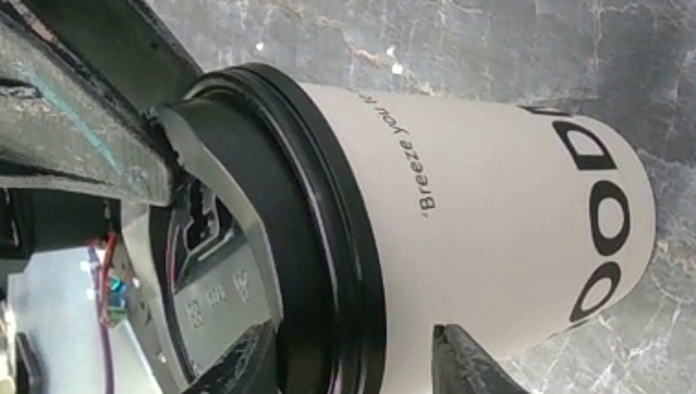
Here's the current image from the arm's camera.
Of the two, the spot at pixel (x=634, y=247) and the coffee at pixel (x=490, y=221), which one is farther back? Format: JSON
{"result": "spot at pixel (x=634, y=247)"}
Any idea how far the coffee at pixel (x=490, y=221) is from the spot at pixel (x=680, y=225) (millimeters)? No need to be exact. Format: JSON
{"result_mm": 71}
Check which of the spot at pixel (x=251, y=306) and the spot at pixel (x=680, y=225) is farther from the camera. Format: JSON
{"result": "spot at pixel (x=680, y=225)"}
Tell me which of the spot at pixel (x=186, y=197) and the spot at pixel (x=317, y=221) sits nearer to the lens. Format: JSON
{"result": "spot at pixel (x=317, y=221)"}
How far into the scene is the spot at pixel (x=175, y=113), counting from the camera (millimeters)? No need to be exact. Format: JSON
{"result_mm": 169}
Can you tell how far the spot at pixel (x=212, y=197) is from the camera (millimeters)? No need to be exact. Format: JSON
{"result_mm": 172}
